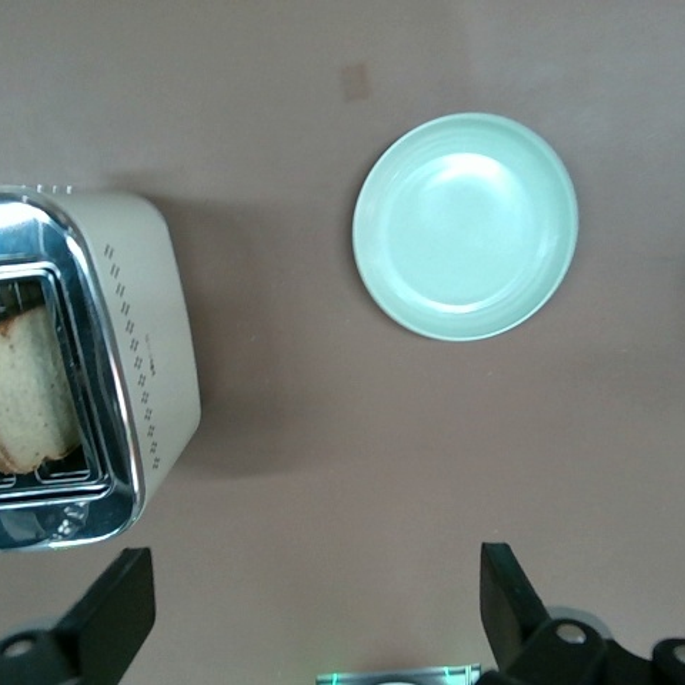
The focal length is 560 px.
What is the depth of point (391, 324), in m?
0.538
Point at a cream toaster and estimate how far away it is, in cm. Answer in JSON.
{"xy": [144, 370], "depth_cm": 40.1}
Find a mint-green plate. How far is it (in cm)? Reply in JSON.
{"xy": [465, 226], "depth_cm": 50.7}
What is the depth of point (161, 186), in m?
0.500
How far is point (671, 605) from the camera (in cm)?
63.2
